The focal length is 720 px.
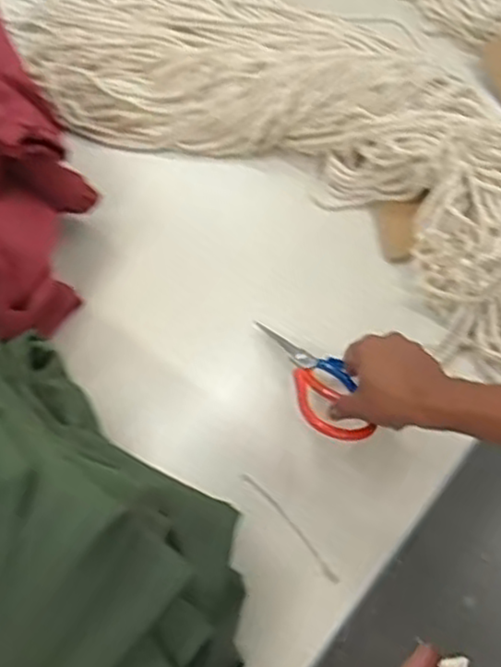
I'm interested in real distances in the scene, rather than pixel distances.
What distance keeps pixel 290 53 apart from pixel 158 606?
73.0 centimetres

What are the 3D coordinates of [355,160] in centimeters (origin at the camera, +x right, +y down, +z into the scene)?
(13.2, -21.3, 85.8)

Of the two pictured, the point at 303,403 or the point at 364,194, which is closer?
the point at 303,403

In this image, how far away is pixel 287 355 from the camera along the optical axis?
743mm

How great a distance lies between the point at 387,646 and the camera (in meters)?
1.294

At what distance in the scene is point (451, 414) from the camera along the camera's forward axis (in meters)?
0.542

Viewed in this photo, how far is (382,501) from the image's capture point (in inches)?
26.38

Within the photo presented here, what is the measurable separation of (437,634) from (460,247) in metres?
0.836

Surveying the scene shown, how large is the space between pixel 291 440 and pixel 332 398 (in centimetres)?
6.0

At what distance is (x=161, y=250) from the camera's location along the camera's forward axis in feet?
2.861

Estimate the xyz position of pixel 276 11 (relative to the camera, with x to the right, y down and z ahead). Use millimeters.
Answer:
(41, -480, 1030)

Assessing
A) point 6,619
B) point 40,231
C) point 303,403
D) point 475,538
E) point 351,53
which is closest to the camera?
point 6,619

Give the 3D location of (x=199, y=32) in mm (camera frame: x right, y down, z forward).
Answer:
(-71, -444, 1030)

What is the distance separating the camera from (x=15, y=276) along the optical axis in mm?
738

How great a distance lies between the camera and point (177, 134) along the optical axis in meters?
0.950

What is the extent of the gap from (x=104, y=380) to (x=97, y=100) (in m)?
0.422

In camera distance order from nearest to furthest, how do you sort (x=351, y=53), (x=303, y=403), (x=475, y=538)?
1. (x=303, y=403)
2. (x=351, y=53)
3. (x=475, y=538)

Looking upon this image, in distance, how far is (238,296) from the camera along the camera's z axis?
0.823 metres

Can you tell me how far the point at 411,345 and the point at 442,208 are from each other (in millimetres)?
206

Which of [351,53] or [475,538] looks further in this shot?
[475,538]

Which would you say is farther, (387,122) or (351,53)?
(351,53)

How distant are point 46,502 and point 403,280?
44.8 centimetres

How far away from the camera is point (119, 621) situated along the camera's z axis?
0.511 metres
